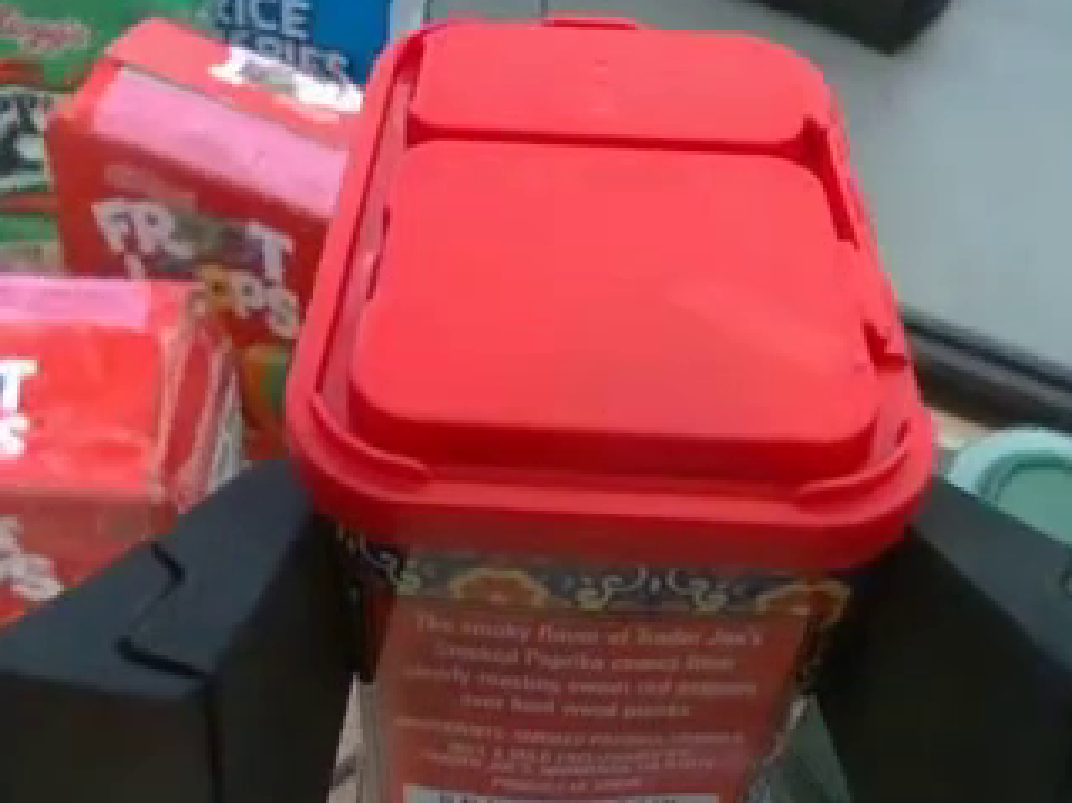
Operator: To stop the green-lidded jar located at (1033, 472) from being pushed sideways into the red lid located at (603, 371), which side of the green-lidded jar should a stopper go on, left or right, as the camera sees it?
Robot: left
Operator: If the image were mistakenly rotated 180 degrees, which side of centre would the green-lidded jar land on, left or right?
Robot: left
Operator: Towing the green-lidded jar and the red lid away from the lens together, is the green-lidded jar the trailing one?
Robot: no
